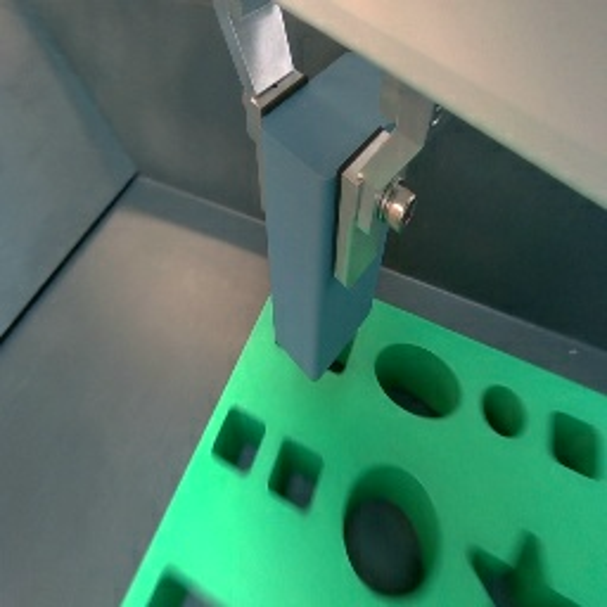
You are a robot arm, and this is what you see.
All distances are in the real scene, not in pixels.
Going straight from the point at (603, 404) to the point at (62, 133) covers 50.2 cm.
Along the camera's viewing axis, the point at (55, 283) is 36.4 cm out.
Judging by eye, the point at (62, 133) is 39.1 cm from the camera.
The range from the camera to the point at (259, 458) is 22.1 cm.
The camera is separated from the point at (598, 375) by 28.5 cm.
The camera's distance to the point at (501, 340) comes out to 30.4 cm.
The offset in depth of the point at (584, 347) relative to the point at (603, 404) is 7.2 cm.
